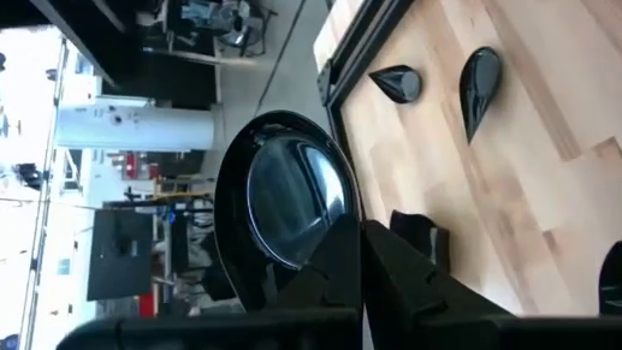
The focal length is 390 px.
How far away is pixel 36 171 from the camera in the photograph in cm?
445.5

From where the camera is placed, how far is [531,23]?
33.3 cm

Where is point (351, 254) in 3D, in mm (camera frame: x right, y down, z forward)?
(9, 16, 81)

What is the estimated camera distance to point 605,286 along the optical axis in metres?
0.247

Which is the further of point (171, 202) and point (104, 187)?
point (104, 187)

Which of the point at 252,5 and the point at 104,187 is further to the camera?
the point at 104,187

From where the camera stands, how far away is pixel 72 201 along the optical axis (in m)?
4.437

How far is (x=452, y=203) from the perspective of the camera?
1.399 feet

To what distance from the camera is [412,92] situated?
48.3 cm

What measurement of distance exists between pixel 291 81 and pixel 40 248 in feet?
10.456

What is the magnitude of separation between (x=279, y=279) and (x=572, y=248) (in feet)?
0.921

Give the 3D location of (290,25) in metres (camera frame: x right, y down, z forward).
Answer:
(-0.175, -1.300, 3.374)

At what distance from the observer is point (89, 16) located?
0.407 feet

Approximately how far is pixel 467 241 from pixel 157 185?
5.582 metres

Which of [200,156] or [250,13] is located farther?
[200,156]

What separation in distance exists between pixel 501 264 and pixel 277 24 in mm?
3722

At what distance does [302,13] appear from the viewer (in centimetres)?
314.2
